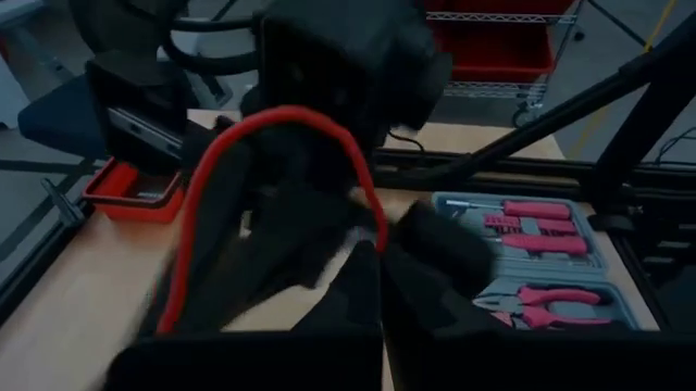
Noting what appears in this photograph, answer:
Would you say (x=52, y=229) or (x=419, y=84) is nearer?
(x=419, y=84)

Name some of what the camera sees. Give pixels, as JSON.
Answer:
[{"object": "red cord", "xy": [285, 114]}]

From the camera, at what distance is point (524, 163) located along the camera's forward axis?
0.553m

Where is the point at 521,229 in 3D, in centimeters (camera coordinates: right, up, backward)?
(22.5, -4.1, -46.2)

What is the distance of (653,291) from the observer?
418mm

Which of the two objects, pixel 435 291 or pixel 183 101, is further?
pixel 183 101

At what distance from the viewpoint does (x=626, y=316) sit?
0.375 metres

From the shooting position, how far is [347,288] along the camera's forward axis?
7.4 centimetres

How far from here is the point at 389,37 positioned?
0.118 metres

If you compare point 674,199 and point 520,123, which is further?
point 520,123

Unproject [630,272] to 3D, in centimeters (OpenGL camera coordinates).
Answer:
(35.5, -9.3, -44.1)

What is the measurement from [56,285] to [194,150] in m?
0.418

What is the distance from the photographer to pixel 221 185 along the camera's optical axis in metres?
0.127

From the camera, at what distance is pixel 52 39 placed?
2.476 meters

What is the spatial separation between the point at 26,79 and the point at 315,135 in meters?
2.880

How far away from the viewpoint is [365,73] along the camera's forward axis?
12.3cm

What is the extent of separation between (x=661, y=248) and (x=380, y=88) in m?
0.668

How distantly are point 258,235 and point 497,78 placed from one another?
195.0 centimetres
